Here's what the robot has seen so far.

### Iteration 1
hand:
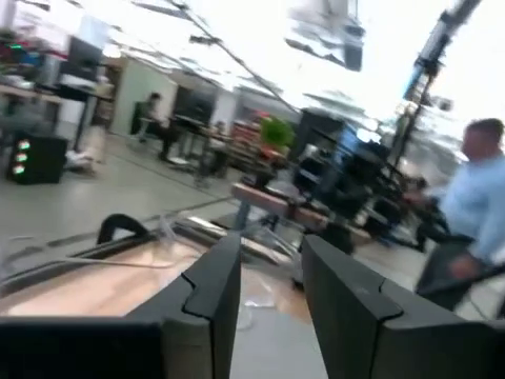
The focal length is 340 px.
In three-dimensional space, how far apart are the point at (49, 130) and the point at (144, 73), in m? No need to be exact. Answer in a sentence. As the crow flies, the point at (49, 130) to the point at (144, 73) is 2.7 meters.

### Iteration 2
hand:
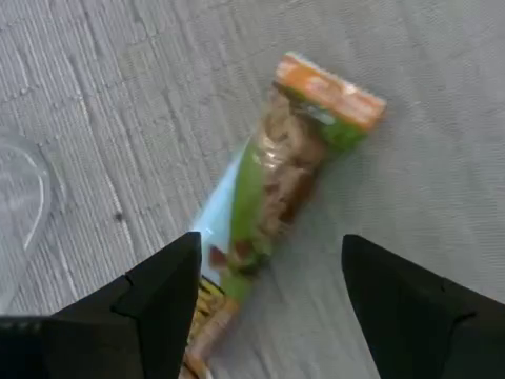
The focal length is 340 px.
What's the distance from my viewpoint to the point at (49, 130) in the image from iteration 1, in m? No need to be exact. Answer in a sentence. The z-distance from the camera to the point at (49, 130) in the image from iteration 1 is 3.2 meters.
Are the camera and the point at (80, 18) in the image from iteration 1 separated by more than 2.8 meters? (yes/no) yes
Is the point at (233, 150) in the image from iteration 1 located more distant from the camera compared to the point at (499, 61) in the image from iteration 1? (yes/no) yes
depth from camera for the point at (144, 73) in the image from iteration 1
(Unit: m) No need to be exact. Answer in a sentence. The z-distance from the camera to the point at (144, 73) in the image from iteration 1 is 5.5 meters.
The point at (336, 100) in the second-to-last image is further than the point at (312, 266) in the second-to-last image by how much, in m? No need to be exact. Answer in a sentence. The extra depth of the point at (336, 100) in the second-to-last image over the point at (312, 266) in the second-to-last image is 5.2 meters.
